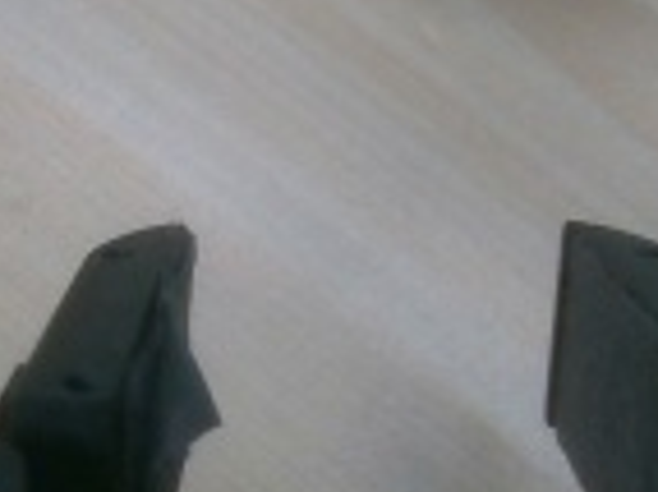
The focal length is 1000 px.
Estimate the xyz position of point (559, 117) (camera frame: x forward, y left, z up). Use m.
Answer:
(0.158, -0.036, 0.020)

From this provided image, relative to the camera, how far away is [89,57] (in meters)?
0.163

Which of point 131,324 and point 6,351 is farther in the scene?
point 6,351

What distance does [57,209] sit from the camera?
0.499ft

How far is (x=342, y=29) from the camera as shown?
164 millimetres

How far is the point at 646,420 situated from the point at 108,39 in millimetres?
113

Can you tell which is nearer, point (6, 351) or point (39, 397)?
point (39, 397)

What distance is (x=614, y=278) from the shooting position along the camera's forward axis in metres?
0.089

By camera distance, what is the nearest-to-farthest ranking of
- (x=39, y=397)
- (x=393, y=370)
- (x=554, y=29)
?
(x=39, y=397)
(x=393, y=370)
(x=554, y=29)

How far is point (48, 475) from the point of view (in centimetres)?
7.0

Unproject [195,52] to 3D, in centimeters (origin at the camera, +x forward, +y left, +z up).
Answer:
(16.3, 2.2, 3.2)

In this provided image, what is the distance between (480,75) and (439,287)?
0.037 m

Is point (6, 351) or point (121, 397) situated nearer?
point (121, 397)

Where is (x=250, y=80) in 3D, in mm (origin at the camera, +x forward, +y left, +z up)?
(161, 13, 27)

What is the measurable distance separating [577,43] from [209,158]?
6.2 cm

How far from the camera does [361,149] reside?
0.156 meters

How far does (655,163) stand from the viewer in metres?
0.155

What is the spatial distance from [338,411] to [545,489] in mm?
30

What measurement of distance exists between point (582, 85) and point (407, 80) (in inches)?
1.08

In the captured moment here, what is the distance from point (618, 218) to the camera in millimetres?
151

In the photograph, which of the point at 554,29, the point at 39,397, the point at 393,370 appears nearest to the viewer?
the point at 39,397

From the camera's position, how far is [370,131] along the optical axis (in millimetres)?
157

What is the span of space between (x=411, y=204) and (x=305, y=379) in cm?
3.1
